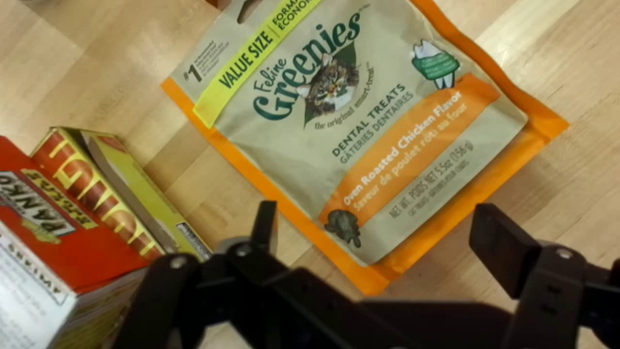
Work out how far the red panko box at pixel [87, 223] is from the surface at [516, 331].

Approximately 222 mm.

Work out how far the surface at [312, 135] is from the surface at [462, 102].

Approximately 87 mm.

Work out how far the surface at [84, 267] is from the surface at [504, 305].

Approximately 251 mm.

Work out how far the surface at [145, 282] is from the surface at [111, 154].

Approximately 198 mm.

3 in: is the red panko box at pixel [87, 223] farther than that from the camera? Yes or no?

yes

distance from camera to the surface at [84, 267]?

I'd say 180 mm.

